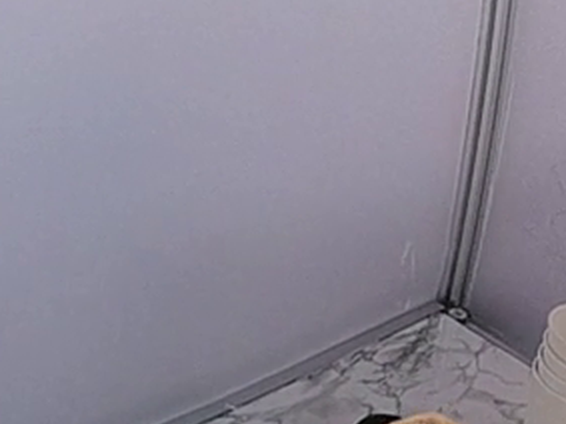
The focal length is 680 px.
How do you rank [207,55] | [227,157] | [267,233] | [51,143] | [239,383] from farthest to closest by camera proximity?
[239,383]
[267,233]
[227,157]
[207,55]
[51,143]

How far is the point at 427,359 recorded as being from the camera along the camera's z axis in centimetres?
78.7

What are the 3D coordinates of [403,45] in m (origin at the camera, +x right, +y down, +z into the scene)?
(0.131, -0.183, 0.718)

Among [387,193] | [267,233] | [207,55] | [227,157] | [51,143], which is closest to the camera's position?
[51,143]

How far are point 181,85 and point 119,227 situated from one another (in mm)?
132

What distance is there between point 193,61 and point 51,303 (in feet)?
0.780

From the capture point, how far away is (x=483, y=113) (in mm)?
829

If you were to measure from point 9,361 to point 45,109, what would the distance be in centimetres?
21.7

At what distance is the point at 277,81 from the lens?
2.049 ft

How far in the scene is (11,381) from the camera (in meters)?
0.543

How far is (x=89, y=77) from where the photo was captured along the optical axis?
0.505 m

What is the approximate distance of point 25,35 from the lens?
461mm

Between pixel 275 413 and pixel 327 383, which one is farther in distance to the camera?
pixel 327 383

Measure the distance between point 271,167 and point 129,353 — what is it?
0.738 ft

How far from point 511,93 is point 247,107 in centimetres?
38.2

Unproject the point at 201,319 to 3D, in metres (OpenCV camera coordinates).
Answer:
(-0.082, 0.106, 0.662)

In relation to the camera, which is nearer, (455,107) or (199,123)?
(199,123)

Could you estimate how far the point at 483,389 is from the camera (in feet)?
2.409

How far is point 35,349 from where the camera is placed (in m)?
0.550

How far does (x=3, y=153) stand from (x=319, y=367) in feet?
1.443

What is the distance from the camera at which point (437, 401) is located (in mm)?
712

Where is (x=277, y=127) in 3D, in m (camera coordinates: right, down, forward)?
(-0.005, -0.081, 0.644)

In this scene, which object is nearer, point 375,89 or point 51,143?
point 51,143
